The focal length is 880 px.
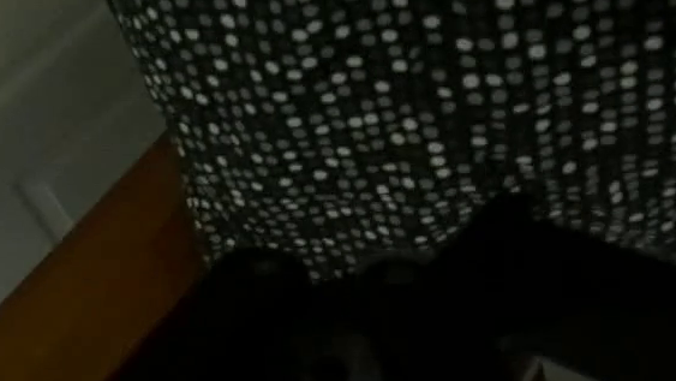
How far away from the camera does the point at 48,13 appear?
47.29 inches

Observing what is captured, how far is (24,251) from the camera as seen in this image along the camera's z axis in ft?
4.35

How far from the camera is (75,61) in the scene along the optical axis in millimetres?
1261

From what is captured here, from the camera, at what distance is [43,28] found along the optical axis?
120.3 cm
